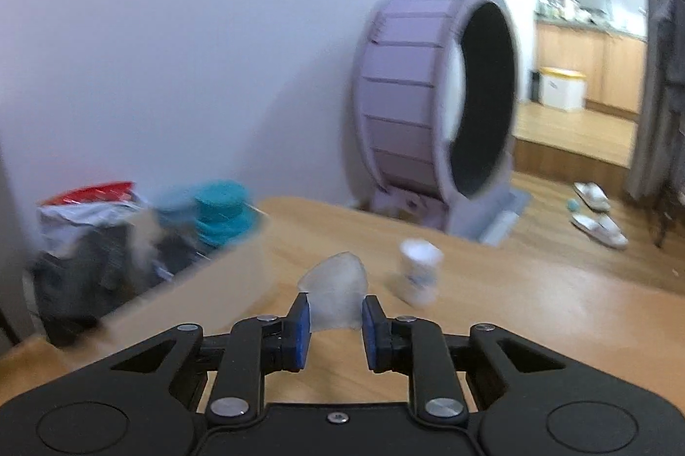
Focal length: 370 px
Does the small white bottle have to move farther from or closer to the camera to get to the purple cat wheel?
farther

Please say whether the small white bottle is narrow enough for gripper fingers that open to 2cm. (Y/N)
N

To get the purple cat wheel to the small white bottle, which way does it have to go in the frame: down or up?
down

